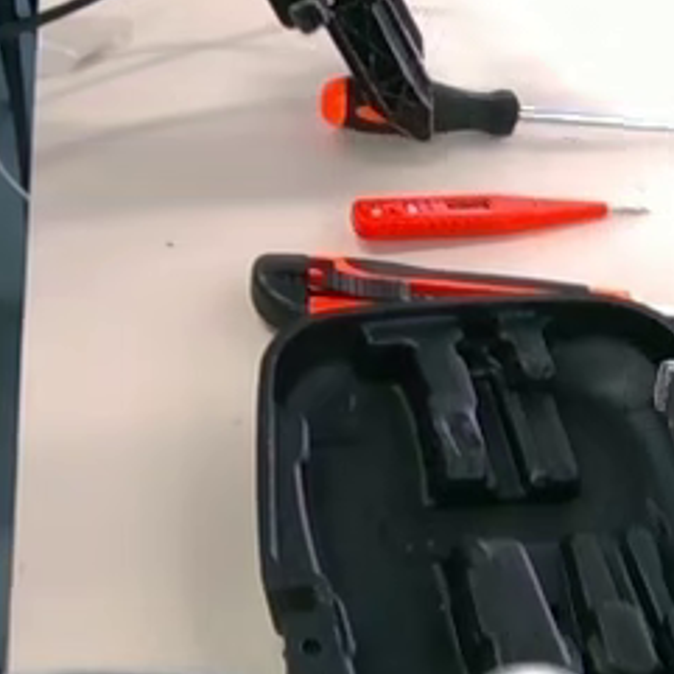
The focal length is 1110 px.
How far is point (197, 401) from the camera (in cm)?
34.9
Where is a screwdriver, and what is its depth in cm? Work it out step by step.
Location: (381, 216)
Endpoints: (353, 216), (608, 216)
Span in pixels = 608 − 353 = 255 px
Actual span ≈ 9.6 cm
Depth = focal length × actual span / span in pixels = 1110 × 9.6 / 255 = 41.8 cm
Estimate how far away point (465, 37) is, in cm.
49.6
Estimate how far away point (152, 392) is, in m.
0.351
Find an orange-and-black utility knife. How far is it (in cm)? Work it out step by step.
Location: (295, 286)
Endpoints: (253, 292), (616, 292)
Span in pixels = 616 − 253 = 363 px
Actual span ≈ 11.8 cm
Depth = focal length × actual span / span in pixels = 1110 × 11.8 / 363 = 36.1 cm
